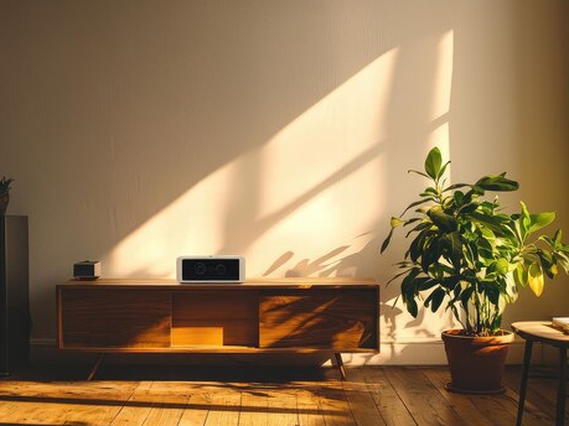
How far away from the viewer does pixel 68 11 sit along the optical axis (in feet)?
14.4

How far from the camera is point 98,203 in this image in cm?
439

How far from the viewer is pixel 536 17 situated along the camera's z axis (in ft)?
14.2

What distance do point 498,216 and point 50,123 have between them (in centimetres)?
248

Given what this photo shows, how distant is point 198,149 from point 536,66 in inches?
75.2

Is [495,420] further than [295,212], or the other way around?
[295,212]

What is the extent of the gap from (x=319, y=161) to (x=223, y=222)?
24.8 inches

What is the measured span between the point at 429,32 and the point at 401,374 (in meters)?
1.87

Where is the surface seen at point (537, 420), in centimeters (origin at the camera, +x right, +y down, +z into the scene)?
(104, 86, 325)

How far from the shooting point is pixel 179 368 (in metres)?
4.32

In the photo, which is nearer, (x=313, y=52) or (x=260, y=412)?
(x=260, y=412)

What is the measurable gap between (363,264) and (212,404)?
4.14ft

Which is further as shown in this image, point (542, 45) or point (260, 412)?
point (542, 45)

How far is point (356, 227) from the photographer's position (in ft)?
14.3

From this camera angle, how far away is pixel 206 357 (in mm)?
4389

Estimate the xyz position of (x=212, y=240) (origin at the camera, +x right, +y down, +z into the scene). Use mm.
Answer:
(-401, 156, 4377)

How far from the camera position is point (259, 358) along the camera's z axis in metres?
4.40

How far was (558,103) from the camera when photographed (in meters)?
4.33

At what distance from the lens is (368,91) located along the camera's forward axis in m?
4.37

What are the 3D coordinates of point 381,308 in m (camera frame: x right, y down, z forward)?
(0.54, 0.53, 4.36)

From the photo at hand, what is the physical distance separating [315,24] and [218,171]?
3.21 ft
